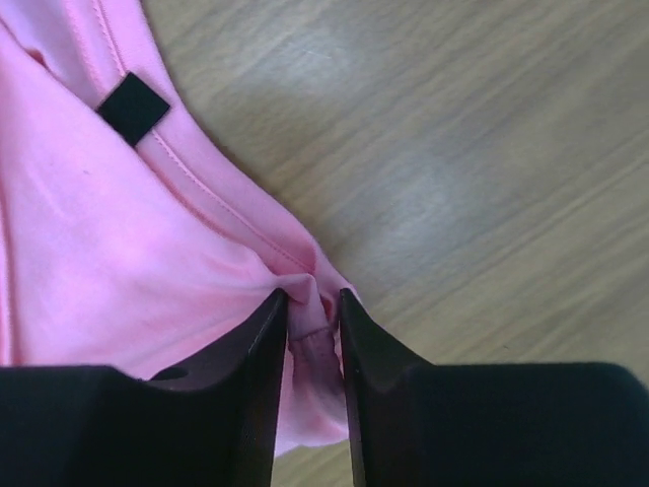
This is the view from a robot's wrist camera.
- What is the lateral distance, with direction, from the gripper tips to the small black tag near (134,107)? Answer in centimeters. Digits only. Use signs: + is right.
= -5.6
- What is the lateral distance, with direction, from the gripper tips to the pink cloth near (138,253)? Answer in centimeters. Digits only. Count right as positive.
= -6.0
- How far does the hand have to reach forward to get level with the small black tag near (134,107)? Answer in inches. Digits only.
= 1.4
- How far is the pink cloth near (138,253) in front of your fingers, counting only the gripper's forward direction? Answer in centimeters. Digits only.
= 0.6
